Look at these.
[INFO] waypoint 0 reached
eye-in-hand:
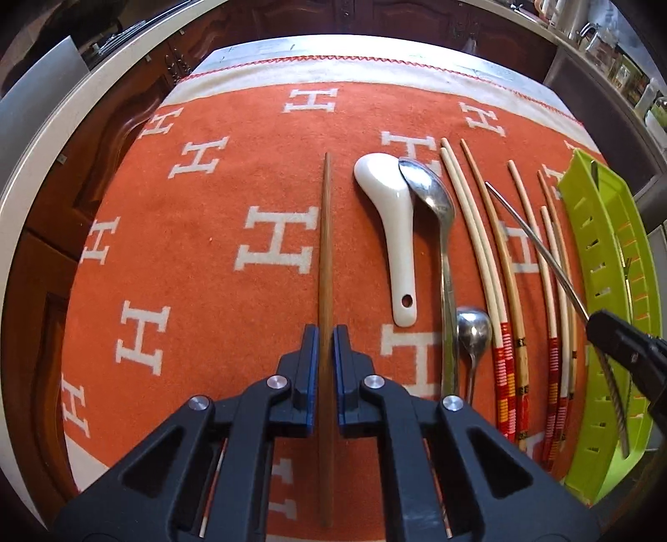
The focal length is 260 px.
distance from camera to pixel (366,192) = 6.0 in
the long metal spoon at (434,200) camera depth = 5.6 in
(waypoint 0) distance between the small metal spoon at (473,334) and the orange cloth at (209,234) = 6.9 in
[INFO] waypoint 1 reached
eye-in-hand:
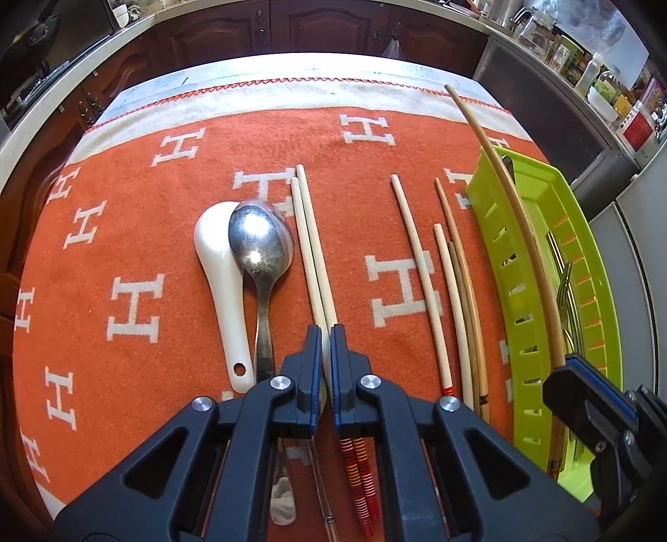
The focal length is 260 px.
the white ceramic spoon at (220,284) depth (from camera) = 5.0 in
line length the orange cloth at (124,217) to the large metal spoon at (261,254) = 5.2 in
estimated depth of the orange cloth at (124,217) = 6.1 in
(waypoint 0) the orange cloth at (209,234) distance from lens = 6.2 in
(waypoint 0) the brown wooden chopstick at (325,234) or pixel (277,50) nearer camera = the brown wooden chopstick at (325,234)
